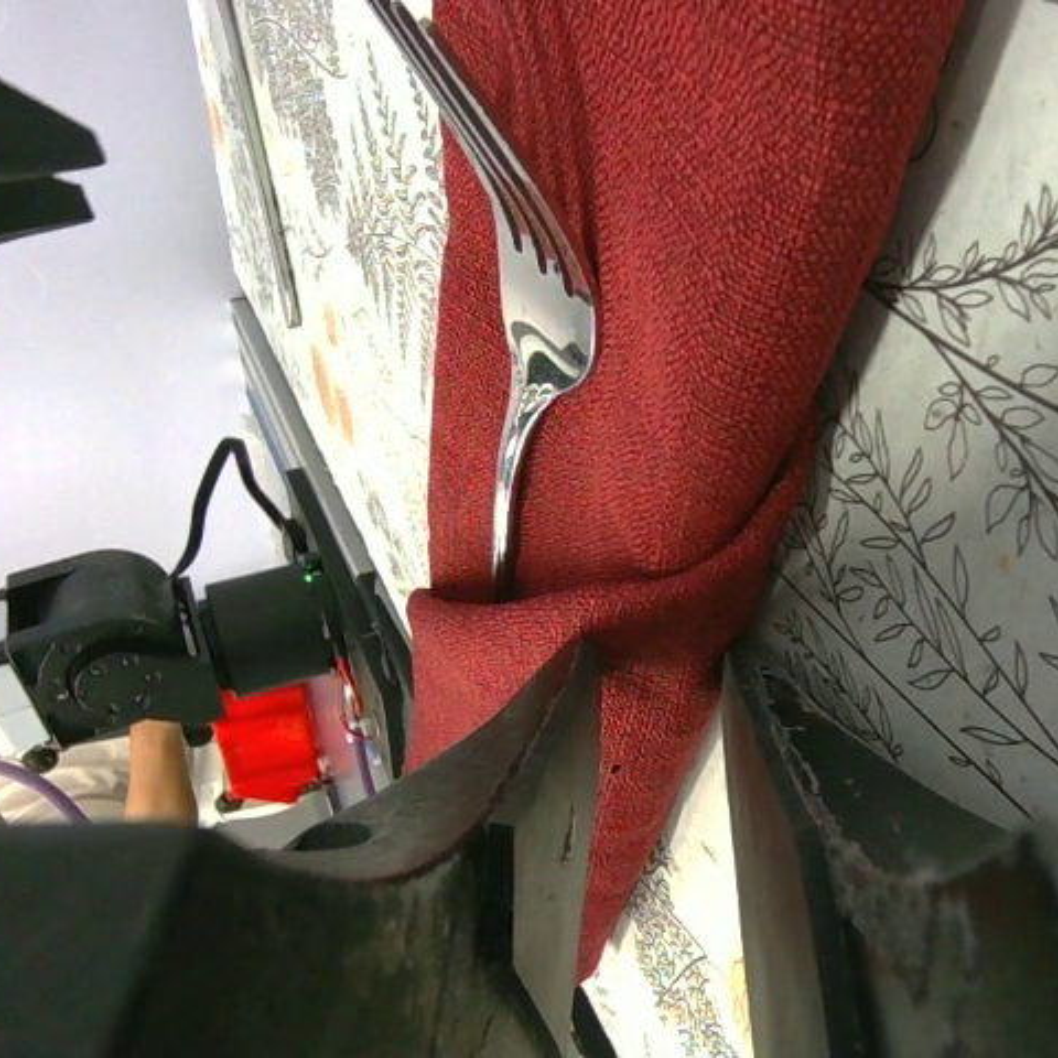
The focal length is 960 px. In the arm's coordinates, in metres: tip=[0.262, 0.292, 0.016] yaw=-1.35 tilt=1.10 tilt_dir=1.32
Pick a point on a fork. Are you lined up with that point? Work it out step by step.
Fork: at (549, 314)
Going straight down, the gripper lands at: (660, 657)
Gap right in the picture ~ -0.027 m
Gap up in the picture ~ 0.049 m
Picture right, in the arm's axes = (cos(yaw), sin(yaw)) = (cos(-1.35), sin(-1.35)) = (0.219, -0.976)
Picture up, in the arm's axes = (-sin(yaw), cos(yaw)) = (0.976, 0.219)
Move = gap right * picture right + gap up * picture up = -0.027 * (0.219, -0.976) + 0.049 * (0.976, 0.219) = (0.042, 0.037) m
Target = tip + move = (0.262, 0.292) + (0.042, 0.037) = (0.304, 0.329) m
Distance to move = sqrt(0.042**2 + 0.037**2) = 0.056 m
Lined up (within 0.02 m)? 0.056 >= 0.02, so no
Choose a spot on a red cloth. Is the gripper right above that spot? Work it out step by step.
Red cloth: at (713, 120)
Going straight down, the gripper lands at: (660, 657)
Gap right in the picture ~ 0.022 m
Gap up in the picture ~ 0.078 m
Picture right, in the arm's axes = (cos(yaw), sin(yaw)) = (cos(-1.35), sin(-1.35)) = (0.219, -0.976)
Picture up, in the arm's axes = (-sin(yaw), cos(yaw)) = (0.976, 0.219)
Move = gap right * picture right + gap up * picture up = 0.022 * (0.219, -0.976) + 0.078 * (0.976, 0.219) = (0.081, -0.004) m
Target = tip + move = (0.262, 0.292) + (0.081, -0.004) = (0.343, 0.288) m
Distance to move = sqrt(0.081**2 + (-0.004)**2) = 0.081 m
Lined up (within 0.02 m)? 0.081 >= 0.02, so no
